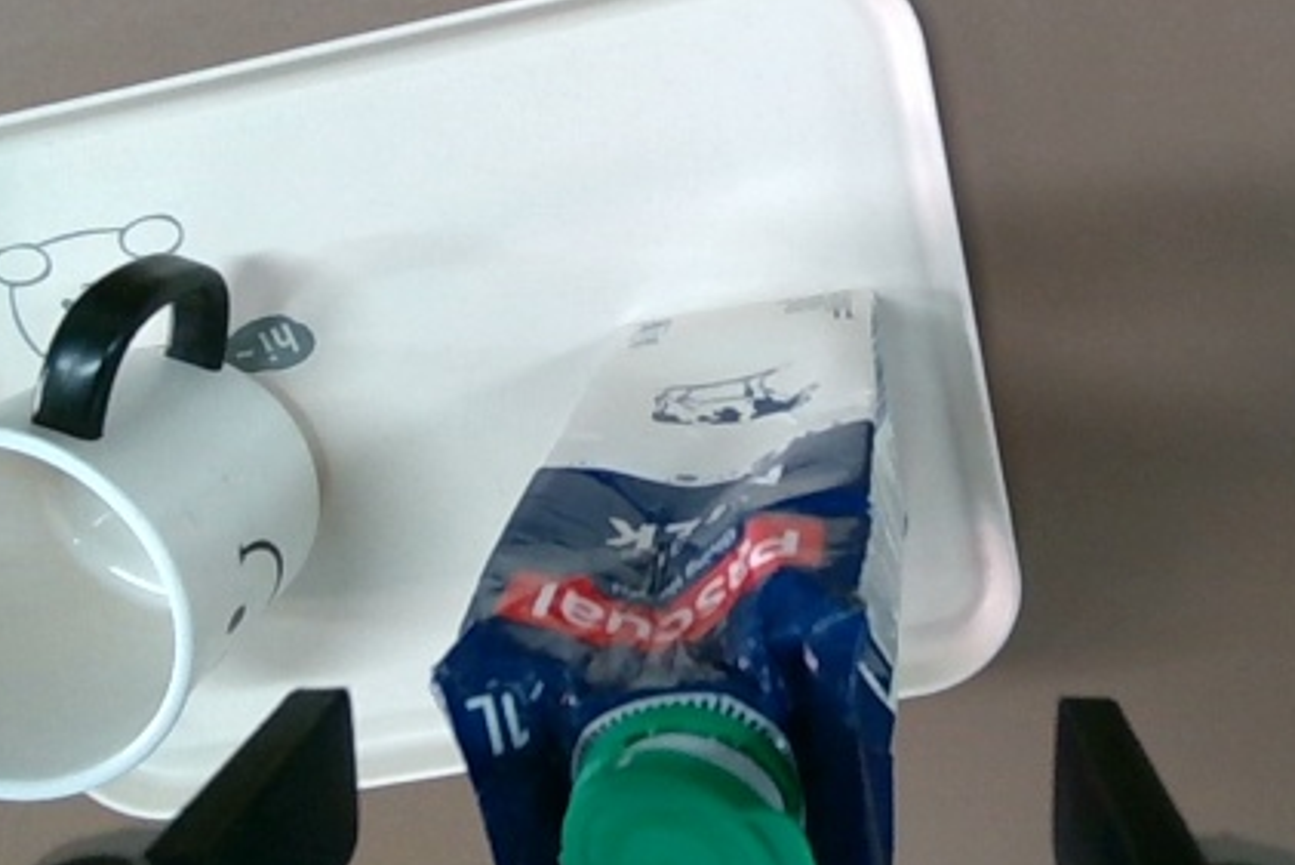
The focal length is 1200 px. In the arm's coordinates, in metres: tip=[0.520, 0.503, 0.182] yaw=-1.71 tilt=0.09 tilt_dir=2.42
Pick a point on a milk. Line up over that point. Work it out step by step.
Milk: pixel (702, 709)
Where the gripper would land: (716, 727)
Gap right in the image ≈ -0.001 m
Gap up in the image ≈ 0.006 m
Image right, in the arm's axes = (cos(yaw), sin(yaw)) = (cos(-1.71), sin(-1.71)) = (-0.139, -0.990)
Image up, in the arm's axes = (-sin(yaw), cos(yaw)) = (0.990, -0.139)
Move = gap right × image right + gap up × image up = -0.001 × (-0.139, -0.990) + 0.006 × (0.990, -0.139) = (0.006, 0.000) m
New position = tip + move = (0.520, 0.503) + (0.006, 0.000) = (0.526, 0.503) m
Distance to move = √(0.006² + 0.000²) = 0.006 m
Lined up already (within 0.02 m)? 0.006 < 0.02, so yes
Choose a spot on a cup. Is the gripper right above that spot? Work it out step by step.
Cup: pixel (66, 583)
Where the gripper would land: (716, 727)
Gap right in the image ≈ -0.211 m
Gap up in the image ≈ -0.059 m (measured parallel to the ground, though from here the point appears above the landing spot)
Image right, in the arm's axes = (cos(yaw), sin(yaw)) = (cos(-1.71), sin(-1.71)) = (-0.139, -0.990)
Image up, in the arm's axes = (-sin(yaw), cos(yaw)) = (0.990, -0.139)
Move = gap right × image right + gap up × image up = -0.211 × (-0.139, -0.990) + (-0.059) × (0.990, -0.139) = (-0.029, 0.217) m
New position = tip + move = (0.520, 0.503) + (-0.029, 0.217) = (0.491, 0.720) m
Distance to move = √((-0.029)² + 0.217²) = 0.219 m
Lined up (within 0.02 m)? 0.219 ≥ 0.02, so no
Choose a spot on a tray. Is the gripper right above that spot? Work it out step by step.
Tray: pixel (542, 167)
Where the gripper would land: (716, 727)
Gap right in the image ≈ -0.067 m
Gap up in the image ≈ 0.061 m
Image right, in the arm's axes = (cos(yaw), sin(yaw)) = (cos(-1.71), sin(-1.71)) = (-0.139, -0.990)
Image up, in the arm's axes = (-sin(yaw), cos(yaw)) = (0.990, -0.139)
Move = gap right × image right + gap up × image up = -0.067 × (-0.139, -0.990) + 0.061 × (0.990, -0.139) = (0.070, 0.058) m
New position = tip + move = (0.520, 0.503) + (0.070, 0.058) = (0.590, 0.561) m
Distance to move = √(0.070² + 0.058²) = 0.091 m
Lined up (within 0.02 m)? 0.091 ≥ 0.02, so no
